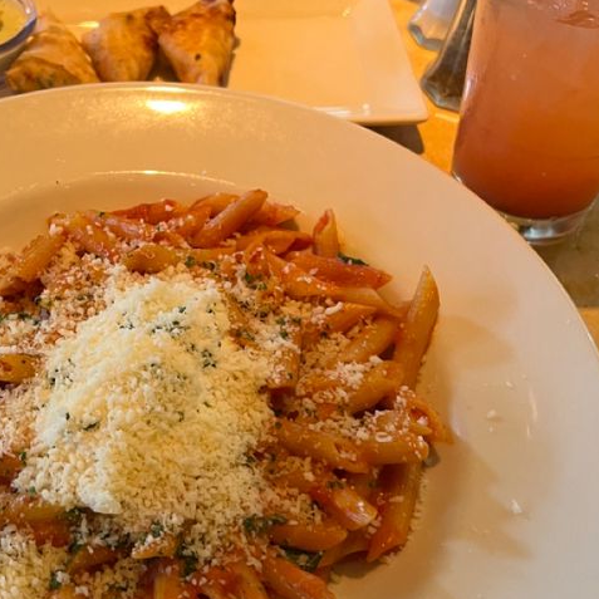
- more distant: the grated parmesan cheese @ (153, 413) or the white dinner plate @ (266, 59): white dinner plate
- viewer distance to the penne pasta @ (141, 452) (m): 0.43
- depth reading for the spot at (241, 136) (m): 0.54
- distance from the penne pasta @ (141, 452) to the white dinner plate @ (266, 59) (m): 0.25
- the spot at (438, 259) camera range (m): 0.49
- the spot at (546, 348) range from camera (m): 0.45
- the spot at (295, 313) observed depth (m): 0.48
